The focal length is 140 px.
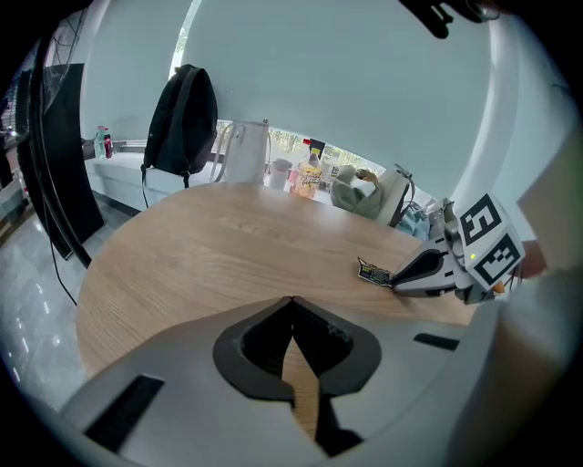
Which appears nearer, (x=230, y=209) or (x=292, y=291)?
(x=292, y=291)

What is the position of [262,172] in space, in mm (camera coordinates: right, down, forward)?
(-90, -193, 424)

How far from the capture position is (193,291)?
11.9 centimetres

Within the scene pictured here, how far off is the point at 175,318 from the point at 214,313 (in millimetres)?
39

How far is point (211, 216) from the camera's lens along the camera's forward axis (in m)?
0.221

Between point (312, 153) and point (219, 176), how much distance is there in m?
0.330

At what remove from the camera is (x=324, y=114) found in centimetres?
46.4

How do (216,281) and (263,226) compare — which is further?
(263,226)

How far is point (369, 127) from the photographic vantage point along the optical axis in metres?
0.462

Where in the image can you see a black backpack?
(182, 109)

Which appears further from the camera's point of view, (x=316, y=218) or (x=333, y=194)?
(x=333, y=194)

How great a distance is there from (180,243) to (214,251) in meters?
0.050

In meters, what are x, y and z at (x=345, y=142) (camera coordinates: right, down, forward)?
(0.243, -0.393, 0.520)

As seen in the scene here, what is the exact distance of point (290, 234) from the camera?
0.787 feet

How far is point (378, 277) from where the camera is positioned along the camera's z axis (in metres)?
0.197

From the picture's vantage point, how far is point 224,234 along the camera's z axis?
196 mm

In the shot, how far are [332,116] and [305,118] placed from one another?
11.2cm

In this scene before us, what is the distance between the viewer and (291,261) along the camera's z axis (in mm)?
192
